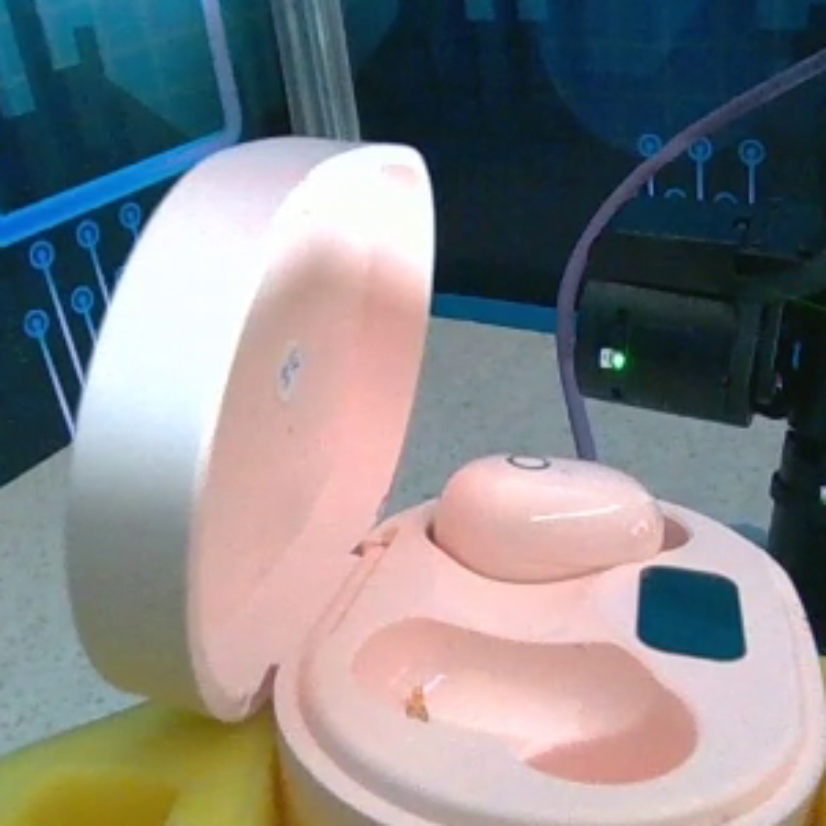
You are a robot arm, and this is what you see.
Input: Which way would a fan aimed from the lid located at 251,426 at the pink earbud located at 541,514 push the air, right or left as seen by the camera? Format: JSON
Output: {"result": "right"}
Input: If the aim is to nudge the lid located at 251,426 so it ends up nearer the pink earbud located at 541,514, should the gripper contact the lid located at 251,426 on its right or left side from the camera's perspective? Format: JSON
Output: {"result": "left"}
